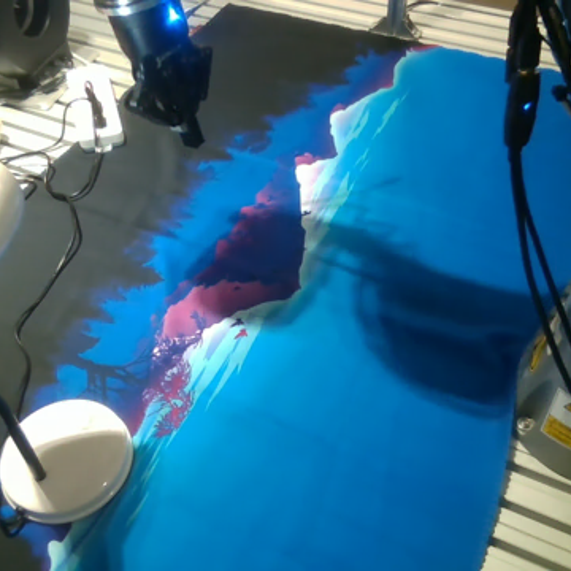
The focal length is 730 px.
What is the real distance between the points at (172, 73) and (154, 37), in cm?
5.0
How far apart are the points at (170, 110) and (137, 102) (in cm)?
6.5
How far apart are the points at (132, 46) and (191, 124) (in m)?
0.116
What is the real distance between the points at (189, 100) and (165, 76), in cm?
4.9
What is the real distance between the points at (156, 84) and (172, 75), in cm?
1.9
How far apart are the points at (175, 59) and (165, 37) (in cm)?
4.9
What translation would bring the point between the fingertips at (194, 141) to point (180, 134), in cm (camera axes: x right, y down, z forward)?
-1.3, -0.4, -2.3
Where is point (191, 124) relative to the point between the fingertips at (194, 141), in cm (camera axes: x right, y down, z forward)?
0.0, -1.4, -2.8
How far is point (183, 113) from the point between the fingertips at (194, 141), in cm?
5.0
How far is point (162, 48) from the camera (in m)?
0.723
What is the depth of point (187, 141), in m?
0.821
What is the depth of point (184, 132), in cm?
81.3
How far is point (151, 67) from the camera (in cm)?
74.3
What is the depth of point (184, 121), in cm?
80.1
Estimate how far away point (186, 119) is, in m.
0.802
